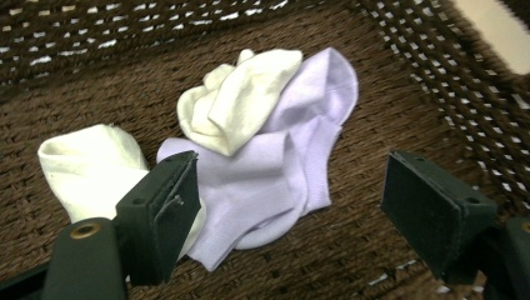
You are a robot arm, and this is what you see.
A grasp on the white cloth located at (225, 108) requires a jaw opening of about 8.1 centimeters.
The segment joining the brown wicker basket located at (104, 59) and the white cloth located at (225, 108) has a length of 14.2 centimeters.
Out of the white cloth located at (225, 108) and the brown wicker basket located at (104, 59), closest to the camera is the white cloth.
